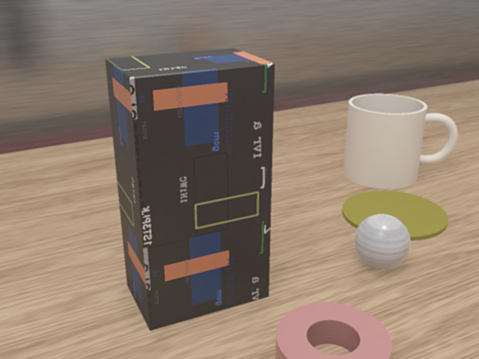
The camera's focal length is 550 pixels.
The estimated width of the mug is 116 mm.
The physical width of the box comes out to 104 mm.
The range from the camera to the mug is 552 mm.
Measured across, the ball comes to 41 mm.
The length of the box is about 177 mm.
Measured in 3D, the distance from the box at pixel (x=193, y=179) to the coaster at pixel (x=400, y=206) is 265 mm.
